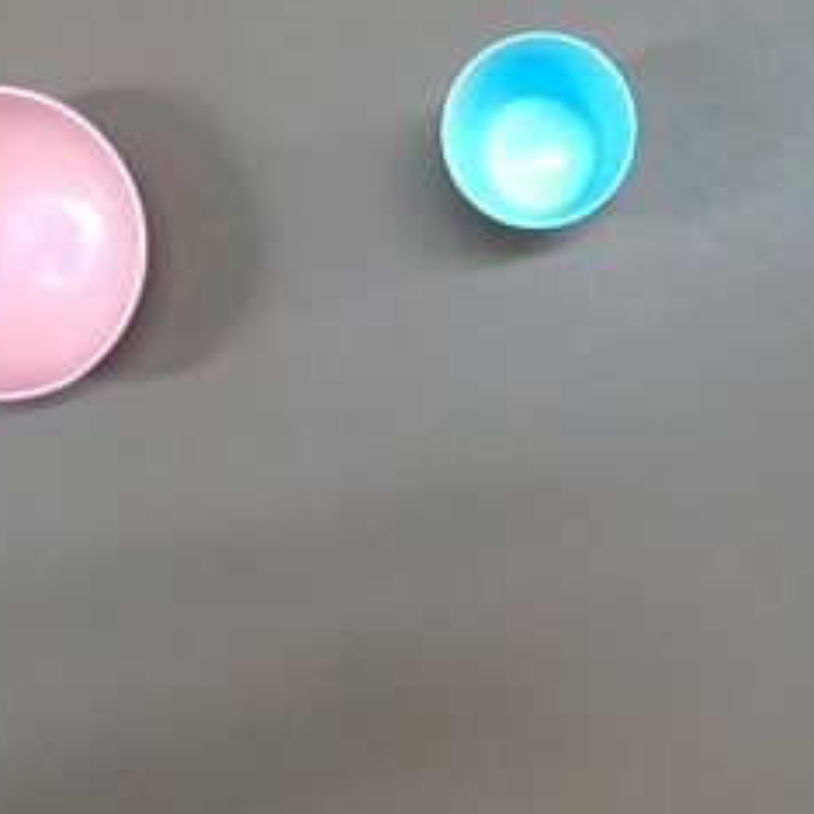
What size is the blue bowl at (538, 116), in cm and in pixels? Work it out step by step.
True span ≈ 8.3 cm
Opposite edges: (538, 32), (538, 226)
Span in pixels = 226 − 32 = 194 px
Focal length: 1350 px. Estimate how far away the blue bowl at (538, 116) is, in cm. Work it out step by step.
Depth = focal length × true span / span in pixels = 1350 × 8.3 / 194 = 57.8 cm
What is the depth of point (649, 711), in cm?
62.2
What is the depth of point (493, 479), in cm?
61.8
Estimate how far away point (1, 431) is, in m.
0.633
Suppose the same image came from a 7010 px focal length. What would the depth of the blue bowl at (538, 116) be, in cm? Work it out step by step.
Depth = focal length × true span / span in pixels = 7010 × 8.3 / 194 = 299.9 cm
